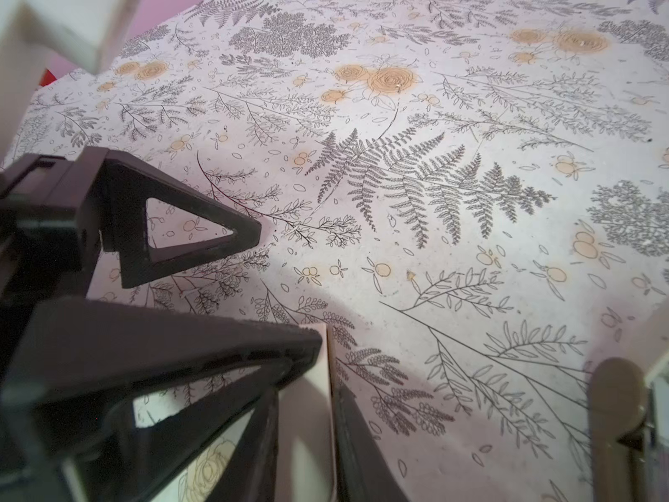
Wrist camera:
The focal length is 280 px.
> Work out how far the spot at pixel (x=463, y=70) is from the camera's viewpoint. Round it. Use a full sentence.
Relative to the camera, the spot at pixel (x=463, y=70) sits at a depth of 0.26 metres.
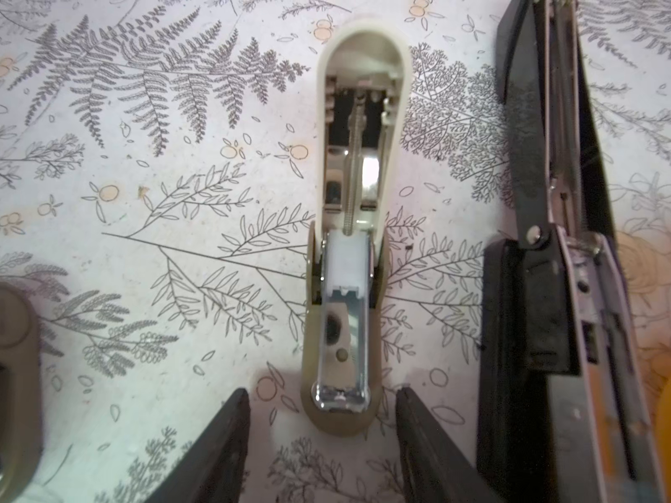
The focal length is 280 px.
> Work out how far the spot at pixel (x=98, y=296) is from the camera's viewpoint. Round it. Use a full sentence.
Relative to the camera, the spot at pixel (x=98, y=296) sits at a depth of 0.11 metres.
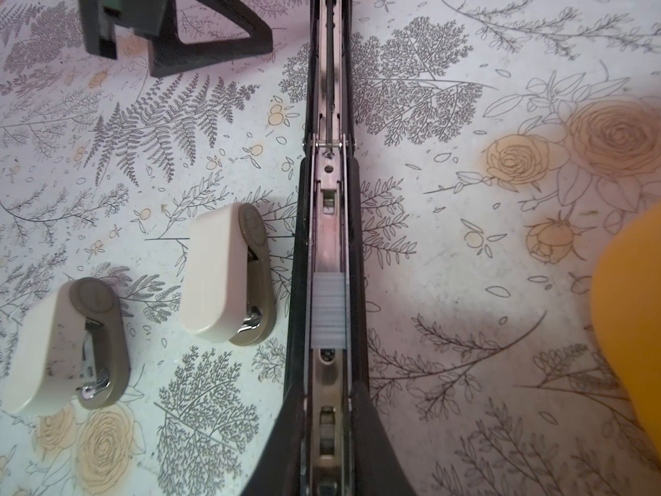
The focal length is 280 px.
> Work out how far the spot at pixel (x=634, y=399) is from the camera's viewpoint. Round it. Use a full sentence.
Relative to the camera, the spot at pixel (x=634, y=399) sits at a depth of 0.09 metres.
